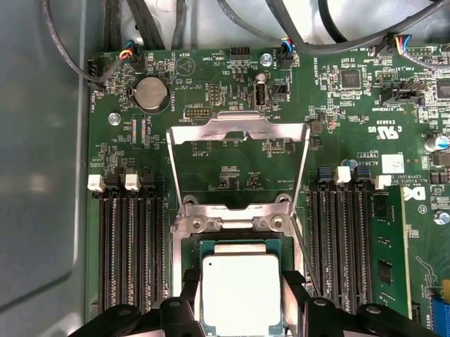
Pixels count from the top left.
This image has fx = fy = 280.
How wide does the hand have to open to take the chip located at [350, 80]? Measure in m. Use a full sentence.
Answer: The real width of the chip located at [350, 80] is roughly 0.012 m.
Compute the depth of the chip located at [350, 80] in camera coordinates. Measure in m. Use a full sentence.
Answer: The depth of the chip located at [350, 80] is 0.170 m.
